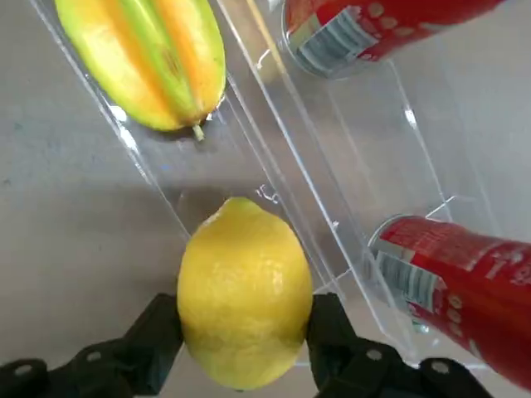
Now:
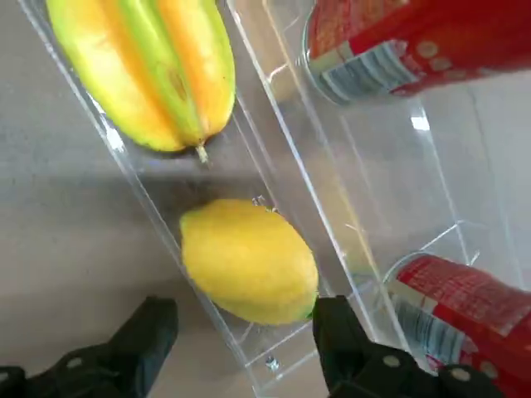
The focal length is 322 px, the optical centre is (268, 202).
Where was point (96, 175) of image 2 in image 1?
[104, 158]
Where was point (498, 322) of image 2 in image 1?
[464, 261]
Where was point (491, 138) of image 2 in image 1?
[481, 114]
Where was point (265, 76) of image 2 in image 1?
[253, 63]
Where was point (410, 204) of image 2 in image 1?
[402, 180]
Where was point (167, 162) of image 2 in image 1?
[170, 145]
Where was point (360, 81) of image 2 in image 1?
[330, 50]
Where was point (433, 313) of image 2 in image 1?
[411, 261]
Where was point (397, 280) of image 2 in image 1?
[380, 239]
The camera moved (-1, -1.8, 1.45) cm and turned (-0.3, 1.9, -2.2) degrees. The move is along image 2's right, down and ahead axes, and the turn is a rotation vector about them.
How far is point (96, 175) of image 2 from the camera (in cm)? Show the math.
In image 1: (104, 158)
Lens distortion: small
Corrected for the turn = (104, 158) rotated by (0.3, -1.9, 2.2) degrees = (92, 149)
Shift in y = 149 - 175 = -26 px
Pixels from centre = 149 - 202 = -53 px
Depth = (focal length * move down - pixels from centre * move ahead) / shift = (322 * (-1.8) - (-53) * 1.45) / (-26) = (-579.6 - (-76.85)) / (-26) = -502.75 / (-26) = 19.3 cm
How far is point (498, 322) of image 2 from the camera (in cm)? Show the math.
In image 1: (464, 261)
Lens distortion: small
Corrected for the turn = (464, 261) rotated by (0.3, -1.9, 2.2) degrees = (447, 265)
Shift in y = 265 - 322 = -57 px
Pixels from centre = 265 - 202 = 63 px
Depth = (focal length * move down - pixels from centre * move ahead) / shift = (322 * (-1.8) - 63 * 1.45) / (-57) = (-579.6 - 91.35) / (-57) = -670.95 / (-57) = 11.8 cm
